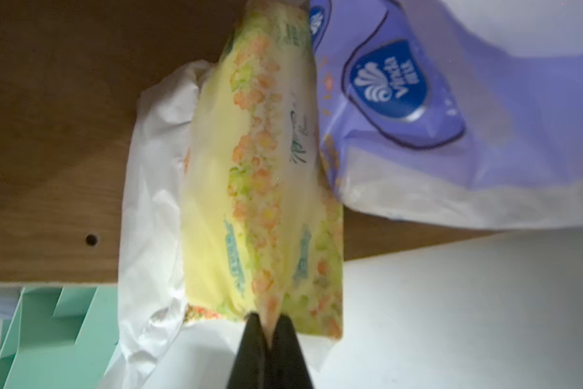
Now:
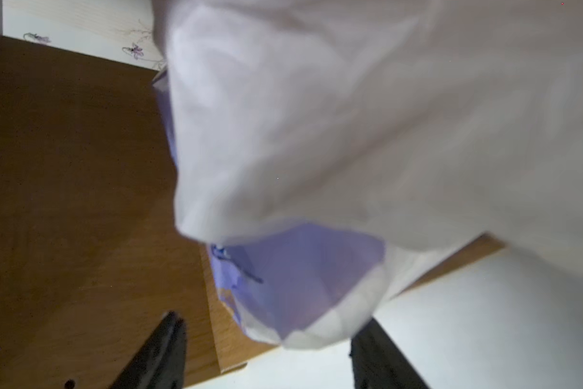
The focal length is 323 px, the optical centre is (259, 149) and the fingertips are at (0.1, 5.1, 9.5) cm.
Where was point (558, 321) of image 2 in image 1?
out of view
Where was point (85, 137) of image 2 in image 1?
out of view
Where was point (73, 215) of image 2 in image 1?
[116, 62]
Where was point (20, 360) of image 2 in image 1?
[41, 194]
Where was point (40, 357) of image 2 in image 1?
[62, 198]
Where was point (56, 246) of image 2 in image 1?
[95, 87]
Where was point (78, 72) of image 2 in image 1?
out of view
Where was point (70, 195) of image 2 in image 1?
[115, 39]
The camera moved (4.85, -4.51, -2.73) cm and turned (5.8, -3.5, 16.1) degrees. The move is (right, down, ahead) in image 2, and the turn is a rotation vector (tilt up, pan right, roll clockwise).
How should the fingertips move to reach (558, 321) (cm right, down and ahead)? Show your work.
In image 1: out of view, so can't triangulate
Depth by eye ~ 9.2 cm
Right of the camera ~ 8.5 cm
Down from the camera ~ 4.6 cm
Offset = (right, down, depth) - fingertips = (8.5, 4.6, 9.2) - (0.1, 5.1, 9.5) = (8.4, -0.5, -0.3) cm
Is that point where the fingertips would close? no
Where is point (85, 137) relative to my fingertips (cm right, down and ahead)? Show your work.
In image 1: out of view, so can't triangulate
Depth by eye ~ 24.7 cm
Right of the camera = (x - centre x) * depth / focal length = (85 - 259) * 24.7 / 323 = -13.3 cm
Down from the camera = (y - centre y) * depth / focal length = (137 - 149) * 24.7 / 323 = -0.9 cm
Offset = (right, down, depth) - fingertips = (-13.3, -0.9, 24.7) - (0.1, 5.1, 9.5) = (-13.4, -6.0, 15.2) cm
Is that point where the fingertips would close? no
